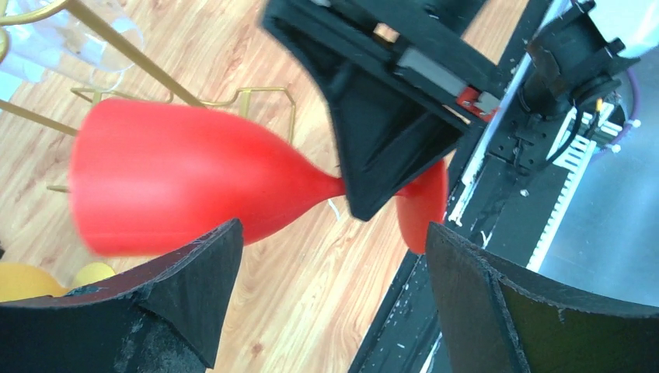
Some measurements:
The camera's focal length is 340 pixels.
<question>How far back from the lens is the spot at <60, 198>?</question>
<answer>about 51.9cm</answer>
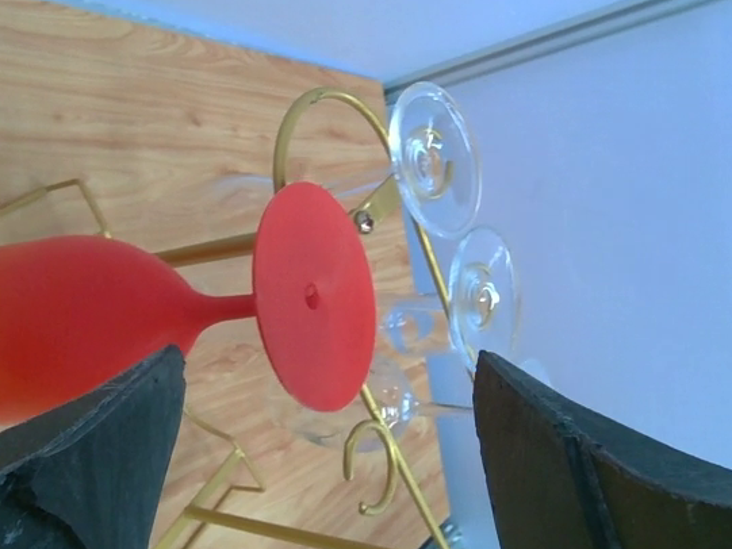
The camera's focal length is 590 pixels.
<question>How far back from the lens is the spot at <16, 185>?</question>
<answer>about 43.7cm</answer>
